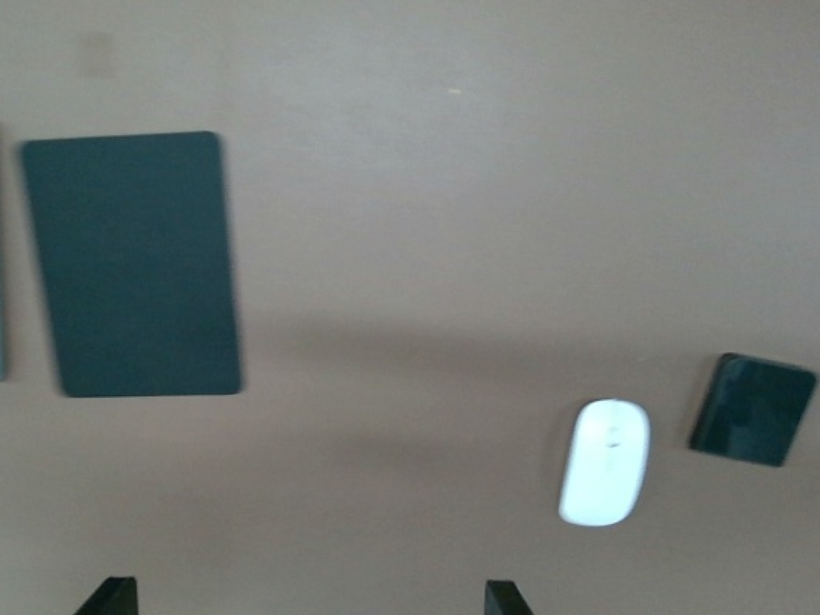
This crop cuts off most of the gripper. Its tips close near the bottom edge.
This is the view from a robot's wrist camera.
> Align with the mouse at (602, 463): left or right?
right
> How much further along its pointing direction must the tool tip go to reach the level of the mouse at (602, 463)?
12.4in
